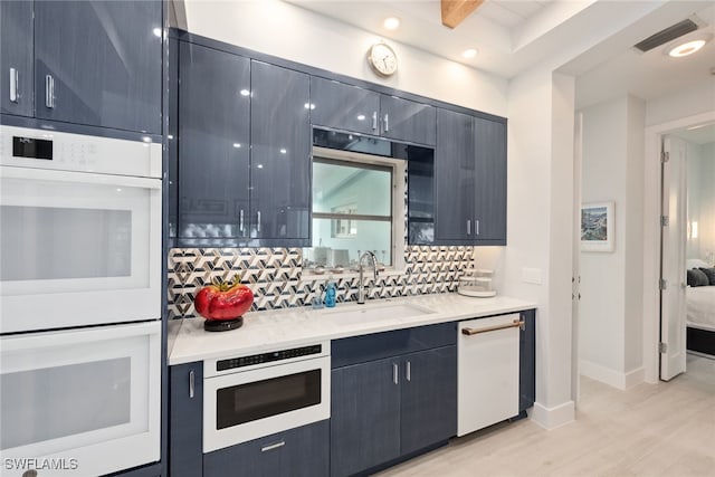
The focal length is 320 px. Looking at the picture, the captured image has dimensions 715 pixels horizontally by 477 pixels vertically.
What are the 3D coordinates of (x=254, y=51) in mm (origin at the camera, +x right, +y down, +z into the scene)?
(-596, -1076, 1845)

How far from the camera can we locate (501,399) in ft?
7.57

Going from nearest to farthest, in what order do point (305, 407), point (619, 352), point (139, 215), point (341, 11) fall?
1. point (139, 215)
2. point (305, 407)
3. point (341, 11)
4. point (619, 352)

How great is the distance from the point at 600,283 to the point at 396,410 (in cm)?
275

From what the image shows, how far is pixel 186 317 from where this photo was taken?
6.40ft

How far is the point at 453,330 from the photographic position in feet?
6.94

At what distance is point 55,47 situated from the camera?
1.14m

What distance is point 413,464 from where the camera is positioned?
6.66 feet

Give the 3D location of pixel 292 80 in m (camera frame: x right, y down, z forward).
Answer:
(-0.40, -0.96, 1.94)

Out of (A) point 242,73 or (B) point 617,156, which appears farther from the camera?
(B) point 617,156

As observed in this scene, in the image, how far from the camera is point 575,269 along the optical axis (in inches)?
105

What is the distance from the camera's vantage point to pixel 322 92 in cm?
203

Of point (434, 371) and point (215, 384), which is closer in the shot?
point (215, 384)

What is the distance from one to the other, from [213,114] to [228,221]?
1.93 ft

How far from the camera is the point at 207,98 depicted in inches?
68.1

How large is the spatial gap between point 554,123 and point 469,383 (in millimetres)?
2032

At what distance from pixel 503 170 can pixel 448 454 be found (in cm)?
222

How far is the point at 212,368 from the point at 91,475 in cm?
52

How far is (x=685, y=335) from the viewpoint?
11.3 ft

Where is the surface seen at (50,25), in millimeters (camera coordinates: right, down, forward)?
(-1084, -754, 1131)

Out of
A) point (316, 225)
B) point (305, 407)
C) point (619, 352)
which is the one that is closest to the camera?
point (305, 407)

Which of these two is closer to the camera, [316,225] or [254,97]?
[254,97]

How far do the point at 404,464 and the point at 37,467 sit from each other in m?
1.80
